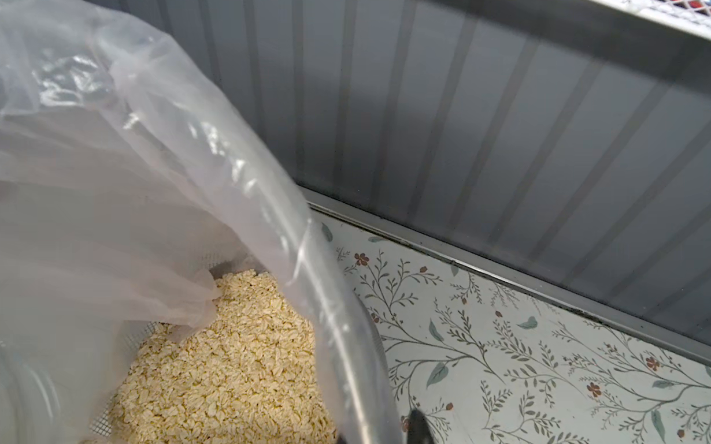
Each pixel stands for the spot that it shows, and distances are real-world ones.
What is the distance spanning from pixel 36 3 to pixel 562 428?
1.607 feet

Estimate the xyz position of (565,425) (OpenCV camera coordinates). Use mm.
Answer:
(224, 201, 398)

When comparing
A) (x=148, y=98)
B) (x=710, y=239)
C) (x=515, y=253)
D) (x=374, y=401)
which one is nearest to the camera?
(x=374, y=401)

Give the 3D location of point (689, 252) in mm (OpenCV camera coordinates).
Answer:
(358, 30, 384)

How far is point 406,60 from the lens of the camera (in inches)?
14.46

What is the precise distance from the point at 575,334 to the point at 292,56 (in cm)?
44.9

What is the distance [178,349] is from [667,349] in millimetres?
553

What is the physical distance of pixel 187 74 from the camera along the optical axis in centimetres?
10.2

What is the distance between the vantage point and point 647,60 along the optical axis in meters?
0.285

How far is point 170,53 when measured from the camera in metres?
0.105

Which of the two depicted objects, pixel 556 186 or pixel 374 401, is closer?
pixel 374 401

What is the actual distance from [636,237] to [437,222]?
0.745ft

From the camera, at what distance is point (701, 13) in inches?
6.91

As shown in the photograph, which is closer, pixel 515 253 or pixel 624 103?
pixel 624 103

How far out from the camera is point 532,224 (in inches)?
17.65

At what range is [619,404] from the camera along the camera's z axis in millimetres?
414

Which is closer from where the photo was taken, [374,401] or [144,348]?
[374,401]

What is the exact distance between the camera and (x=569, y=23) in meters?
0.290

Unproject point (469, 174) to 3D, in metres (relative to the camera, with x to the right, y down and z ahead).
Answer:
(0.131, -0.051, 0.431)

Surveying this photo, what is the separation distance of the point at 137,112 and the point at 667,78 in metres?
0.366

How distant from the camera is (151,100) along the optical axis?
3.90 inches

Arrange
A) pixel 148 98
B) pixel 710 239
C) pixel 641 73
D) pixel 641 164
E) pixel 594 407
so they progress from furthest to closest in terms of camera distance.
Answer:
1. pixel 594 407
2. pixel 710 239
3. pixel 641 164
4. pixel 641 73
5. pixel 148 98

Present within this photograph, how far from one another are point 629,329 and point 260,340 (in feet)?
1.473
